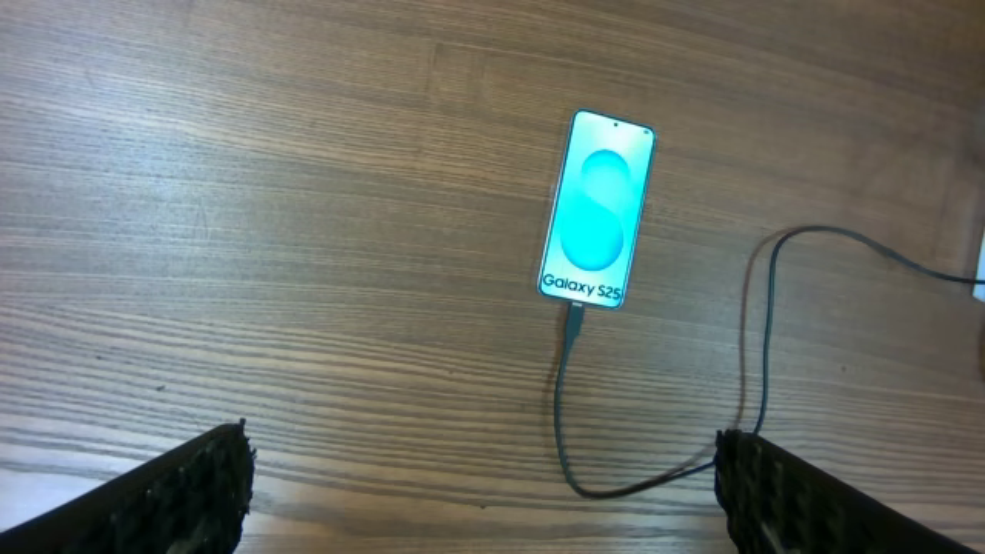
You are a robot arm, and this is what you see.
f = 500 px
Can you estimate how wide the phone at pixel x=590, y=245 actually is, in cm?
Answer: Around 6.9 cm
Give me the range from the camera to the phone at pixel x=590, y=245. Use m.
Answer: Around 0.390 m
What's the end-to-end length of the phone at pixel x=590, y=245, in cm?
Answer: Around 14.3 cm
